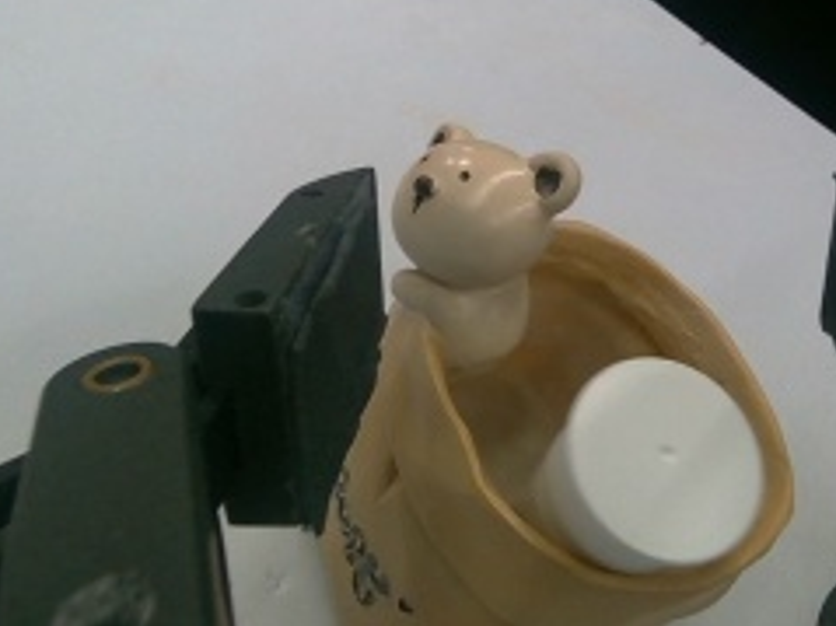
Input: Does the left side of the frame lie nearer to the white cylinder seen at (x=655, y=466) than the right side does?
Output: no
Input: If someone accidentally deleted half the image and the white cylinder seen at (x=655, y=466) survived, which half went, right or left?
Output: left
